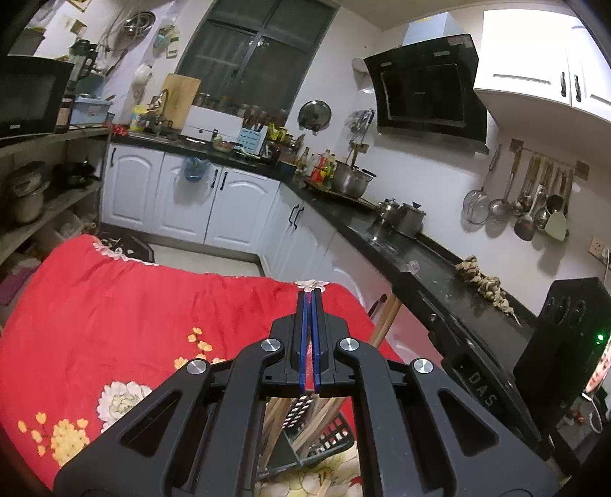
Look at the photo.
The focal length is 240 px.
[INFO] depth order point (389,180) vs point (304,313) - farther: Point (389,180).
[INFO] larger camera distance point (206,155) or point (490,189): Point (206,155).
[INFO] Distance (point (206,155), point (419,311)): 59.0 inches.
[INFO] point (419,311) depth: 5.0 inches.
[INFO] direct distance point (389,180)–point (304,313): 59.5 inches.
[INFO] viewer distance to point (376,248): 26.7 inches.
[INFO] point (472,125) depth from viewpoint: 31.0 inches.
